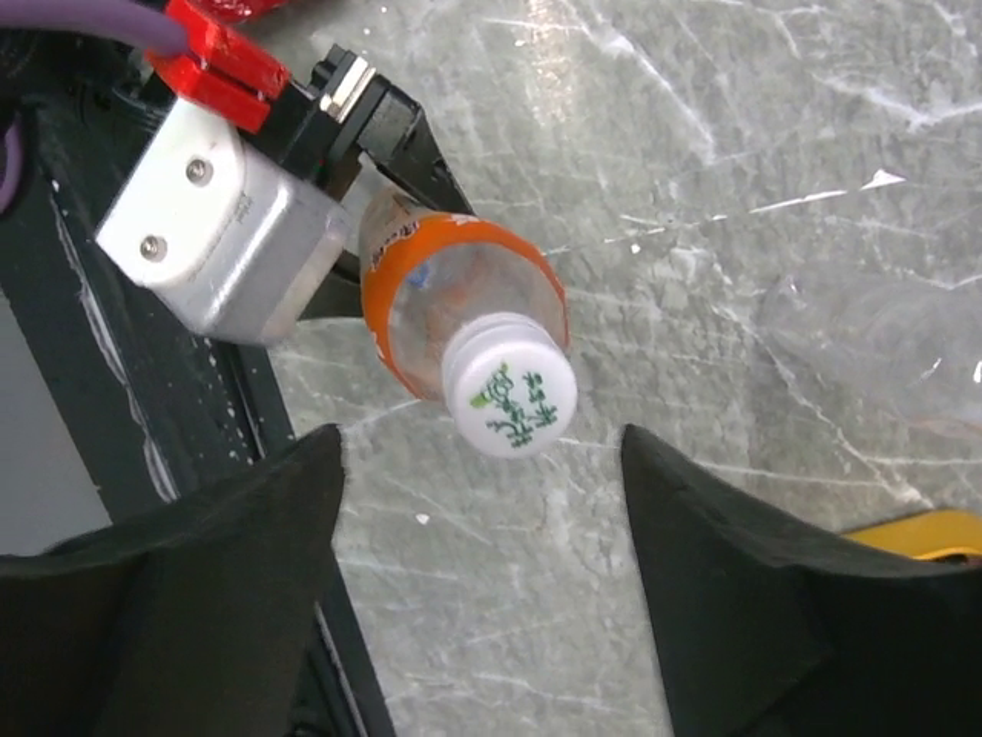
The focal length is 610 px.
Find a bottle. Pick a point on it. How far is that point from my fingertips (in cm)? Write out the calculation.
Where the fingertips would meet: at (480, 439), depth ≈ 14.9 cm
Bottle: at (462, 298), depth ≈ 16.0 cm
Forward = object depth - fingertip depth = 16.0 - 14.9 = 1.1 cm
Right of the fingertips ≈ -0.5 cm
Down from the fingertips ≈ -3.6 cm
Total distance = sqrt(forward^2 + right^2 + down^2) = sqrt(1.1^2 + (-0.5)^2 + (-3.6)^2) = 3.8 cm
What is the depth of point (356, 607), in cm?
46.8
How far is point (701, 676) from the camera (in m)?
0.089
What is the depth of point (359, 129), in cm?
18.0
